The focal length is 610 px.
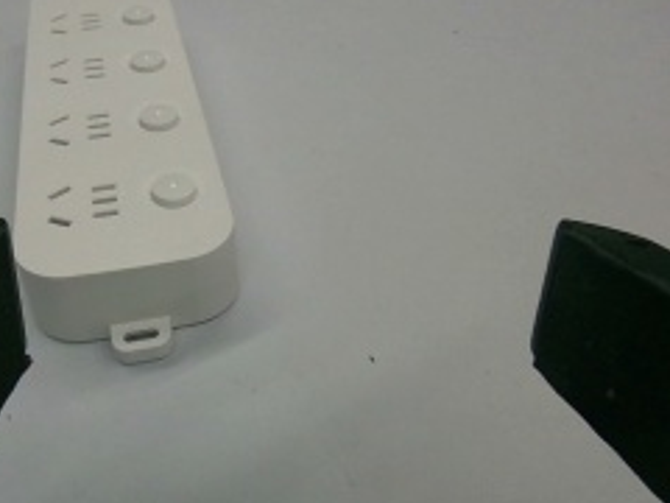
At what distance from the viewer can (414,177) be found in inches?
10.22

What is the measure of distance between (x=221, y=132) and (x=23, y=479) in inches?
6.70

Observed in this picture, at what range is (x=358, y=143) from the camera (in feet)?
0.898

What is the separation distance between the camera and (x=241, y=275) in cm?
21.4

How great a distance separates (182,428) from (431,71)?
227 mm

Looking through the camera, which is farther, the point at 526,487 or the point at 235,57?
the point at 235,57

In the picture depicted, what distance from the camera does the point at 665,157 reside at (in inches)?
11.07

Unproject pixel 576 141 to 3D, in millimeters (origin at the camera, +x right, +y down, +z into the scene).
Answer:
(103, -48, 286)

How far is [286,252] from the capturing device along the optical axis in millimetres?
224

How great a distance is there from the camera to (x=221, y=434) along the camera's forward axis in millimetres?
171

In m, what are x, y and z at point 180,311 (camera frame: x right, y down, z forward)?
(-0.050, 0.019, 0.187)

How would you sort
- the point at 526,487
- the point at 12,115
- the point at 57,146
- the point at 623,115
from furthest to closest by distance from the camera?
the point at 623,115
the point at 12,115
the point at 57,146
the point at 526,487

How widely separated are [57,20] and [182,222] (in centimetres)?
15.1

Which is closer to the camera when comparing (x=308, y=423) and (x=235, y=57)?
(x=308, y=423)

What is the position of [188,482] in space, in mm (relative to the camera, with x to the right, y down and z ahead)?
(-40, 63, 159)

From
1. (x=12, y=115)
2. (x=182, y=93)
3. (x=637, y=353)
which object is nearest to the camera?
(x=637, y=353)

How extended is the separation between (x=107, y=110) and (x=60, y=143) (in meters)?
0.024

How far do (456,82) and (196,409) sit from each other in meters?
0.215

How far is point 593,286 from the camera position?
0.300 ft

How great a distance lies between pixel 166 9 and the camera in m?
0.281

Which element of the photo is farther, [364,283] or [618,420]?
[364,283]

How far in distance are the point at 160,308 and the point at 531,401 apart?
115mm

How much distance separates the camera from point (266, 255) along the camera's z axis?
0.729ft
